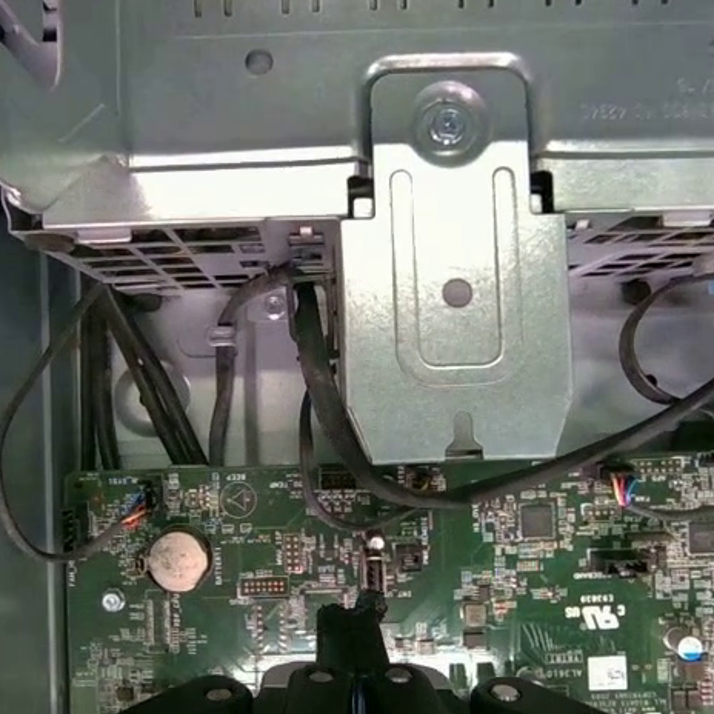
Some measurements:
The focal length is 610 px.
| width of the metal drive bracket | 0.05 metres |
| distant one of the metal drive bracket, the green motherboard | the green motherboard |
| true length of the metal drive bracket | 0.09 metres |
